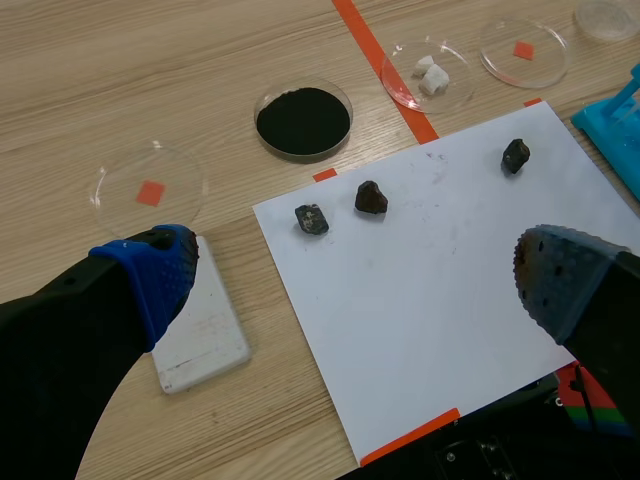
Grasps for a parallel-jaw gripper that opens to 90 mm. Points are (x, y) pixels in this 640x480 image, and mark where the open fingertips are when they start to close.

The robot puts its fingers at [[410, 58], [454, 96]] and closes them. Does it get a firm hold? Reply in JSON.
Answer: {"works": true}

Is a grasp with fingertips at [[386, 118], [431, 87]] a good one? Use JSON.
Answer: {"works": false, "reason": "finger_hits_object"}

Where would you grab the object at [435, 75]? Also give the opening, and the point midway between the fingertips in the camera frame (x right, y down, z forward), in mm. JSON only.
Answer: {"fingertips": [[405, 93], [449, 66]], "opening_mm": 60, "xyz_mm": [101, -163, 379]}

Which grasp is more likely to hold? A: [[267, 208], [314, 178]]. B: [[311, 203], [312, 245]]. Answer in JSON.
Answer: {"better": "B", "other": "misses"}

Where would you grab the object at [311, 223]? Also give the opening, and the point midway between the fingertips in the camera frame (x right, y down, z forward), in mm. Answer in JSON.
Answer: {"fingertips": [[305, 198], [314, 250]], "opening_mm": 47, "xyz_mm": [-11, -19, 315]}

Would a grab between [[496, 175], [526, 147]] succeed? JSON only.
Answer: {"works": true}

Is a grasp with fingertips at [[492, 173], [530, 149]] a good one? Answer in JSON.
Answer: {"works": true}

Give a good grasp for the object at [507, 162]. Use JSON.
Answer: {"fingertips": [[490, 147], [532, 174]]}

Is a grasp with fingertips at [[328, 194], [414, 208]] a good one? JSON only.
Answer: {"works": true}

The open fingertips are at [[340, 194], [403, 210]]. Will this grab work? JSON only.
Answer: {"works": true}

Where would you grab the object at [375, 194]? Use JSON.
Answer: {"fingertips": [[342, 194], [400, 210]]}

